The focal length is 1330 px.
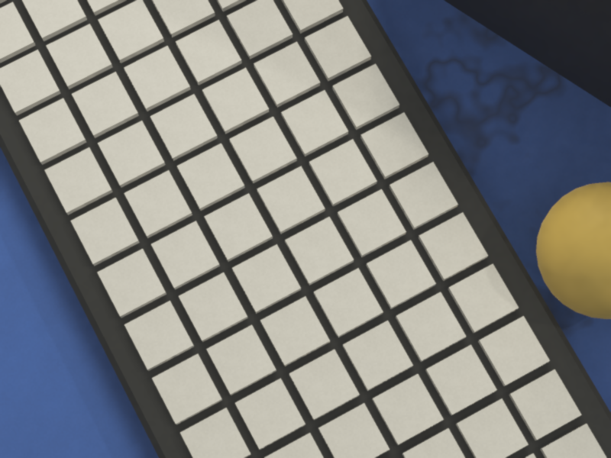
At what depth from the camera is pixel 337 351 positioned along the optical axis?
0.415 metres

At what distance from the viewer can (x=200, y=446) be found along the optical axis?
40.5cm

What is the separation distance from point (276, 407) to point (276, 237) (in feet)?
0.179

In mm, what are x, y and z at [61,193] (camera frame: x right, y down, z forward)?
(-78, -11, 424)

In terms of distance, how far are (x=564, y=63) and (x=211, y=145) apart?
120 millimetres

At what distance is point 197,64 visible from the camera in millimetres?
434

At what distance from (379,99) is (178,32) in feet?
0.231

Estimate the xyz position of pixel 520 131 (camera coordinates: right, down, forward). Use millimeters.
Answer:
(72, -33, 446)

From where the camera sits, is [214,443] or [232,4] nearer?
[214,443]

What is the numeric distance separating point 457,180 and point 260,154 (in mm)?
64

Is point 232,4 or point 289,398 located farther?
point 232,4

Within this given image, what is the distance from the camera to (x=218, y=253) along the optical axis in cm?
42.2

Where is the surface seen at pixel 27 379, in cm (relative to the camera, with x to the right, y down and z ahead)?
(-8.9, 4.9, 42.7)

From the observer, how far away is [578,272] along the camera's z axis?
0.398m

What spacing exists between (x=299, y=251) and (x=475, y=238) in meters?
0.056

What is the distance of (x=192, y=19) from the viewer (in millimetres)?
437

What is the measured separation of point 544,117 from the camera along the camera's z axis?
17.61 inches

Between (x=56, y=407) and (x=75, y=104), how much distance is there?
3.87 inches

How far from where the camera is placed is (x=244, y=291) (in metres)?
0.418

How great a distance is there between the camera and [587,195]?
0.404m
